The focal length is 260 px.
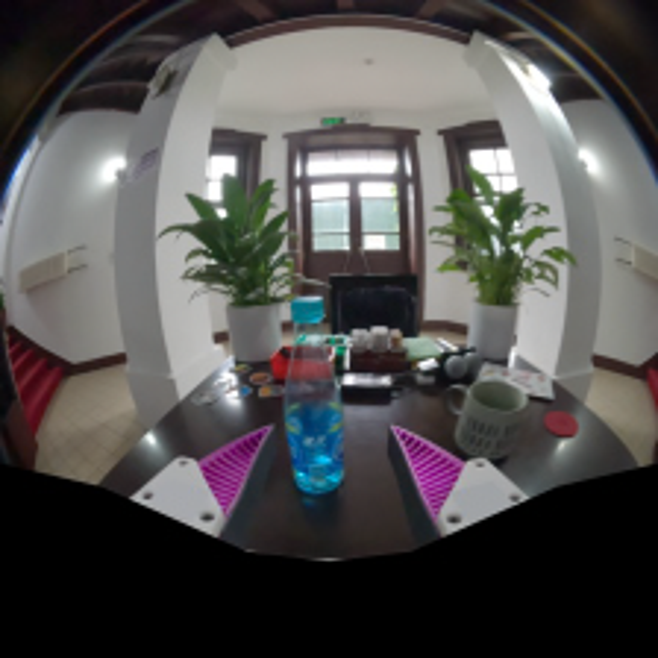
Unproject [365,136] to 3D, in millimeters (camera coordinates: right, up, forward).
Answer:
(507, 2759, 2916)

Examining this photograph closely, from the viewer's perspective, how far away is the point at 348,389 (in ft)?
1.55

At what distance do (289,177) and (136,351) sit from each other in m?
3.02

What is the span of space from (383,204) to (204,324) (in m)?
3.00

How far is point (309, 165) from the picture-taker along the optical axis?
3.35m

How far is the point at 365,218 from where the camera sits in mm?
3528

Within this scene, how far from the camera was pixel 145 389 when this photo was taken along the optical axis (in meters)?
1.44

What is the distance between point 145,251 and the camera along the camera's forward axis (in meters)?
1.14

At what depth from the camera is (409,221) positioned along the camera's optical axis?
3.36 meters

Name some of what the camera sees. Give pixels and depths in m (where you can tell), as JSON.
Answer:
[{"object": "pale woven cup", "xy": [492, 418]}, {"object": "dark wooden door", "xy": [359, 215], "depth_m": 3.522}, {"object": "blue cap", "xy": [309, 306]}, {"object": "clear plastic bottle", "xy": [312, 421]}, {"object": "dark box", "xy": [365, 386]}, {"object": "dark round table", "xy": [330, 506]}]

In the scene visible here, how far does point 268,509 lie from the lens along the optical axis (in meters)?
0.22

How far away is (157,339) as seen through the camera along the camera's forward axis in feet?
4.41

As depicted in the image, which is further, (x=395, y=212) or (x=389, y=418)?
(x=395, y=212)

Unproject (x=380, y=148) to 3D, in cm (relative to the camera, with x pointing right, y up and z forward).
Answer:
(75.5, 271.7, 313.7)

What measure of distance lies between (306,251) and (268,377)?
11.315 feet

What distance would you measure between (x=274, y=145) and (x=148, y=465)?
406.0cm

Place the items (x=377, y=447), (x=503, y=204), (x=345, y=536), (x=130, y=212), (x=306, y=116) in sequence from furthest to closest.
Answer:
(x=306, y=116) → (x=130, y=212) → (x=503, y=204) → (x=377, y=447) → (x=345, y=536)

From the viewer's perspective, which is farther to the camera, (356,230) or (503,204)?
(356,230)
